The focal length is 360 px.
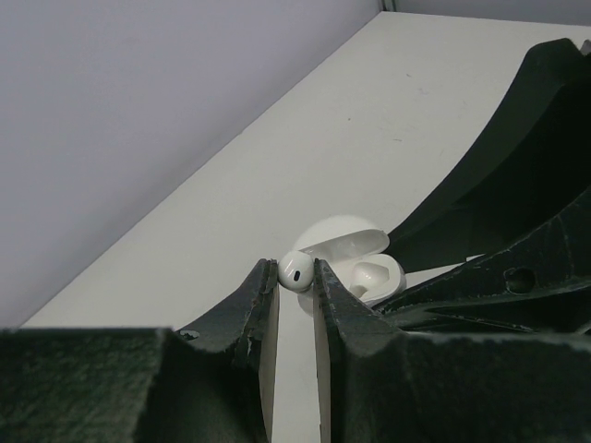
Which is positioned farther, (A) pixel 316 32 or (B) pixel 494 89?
(A) pixel 316 32

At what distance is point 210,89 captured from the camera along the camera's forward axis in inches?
24.96

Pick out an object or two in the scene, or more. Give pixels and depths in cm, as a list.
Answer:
- white earbud (296, 271): 14.2 cm
- case (358, 265): 16.2 cm

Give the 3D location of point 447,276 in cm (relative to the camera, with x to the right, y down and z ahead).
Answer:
(5.6, 1.9, 13.4)

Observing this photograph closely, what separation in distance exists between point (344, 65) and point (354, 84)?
70mm

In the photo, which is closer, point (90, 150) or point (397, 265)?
point (397, 265)

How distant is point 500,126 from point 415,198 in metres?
0.327

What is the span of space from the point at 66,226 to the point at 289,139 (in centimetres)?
39.8

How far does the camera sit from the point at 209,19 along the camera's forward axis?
58.2 centimetres

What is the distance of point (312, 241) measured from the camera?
16.0 centimetres

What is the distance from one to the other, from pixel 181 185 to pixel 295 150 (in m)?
0.224

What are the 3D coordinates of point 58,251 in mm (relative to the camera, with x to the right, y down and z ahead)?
(-400, 44, 604)

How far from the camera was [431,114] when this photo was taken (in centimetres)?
51.7

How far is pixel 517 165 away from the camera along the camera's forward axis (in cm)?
12.2

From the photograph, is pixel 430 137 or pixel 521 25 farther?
pixel 521 25

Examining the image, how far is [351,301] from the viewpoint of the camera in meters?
0.099

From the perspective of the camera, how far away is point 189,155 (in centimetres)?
66.8

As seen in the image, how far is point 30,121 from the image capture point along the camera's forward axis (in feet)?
1.647
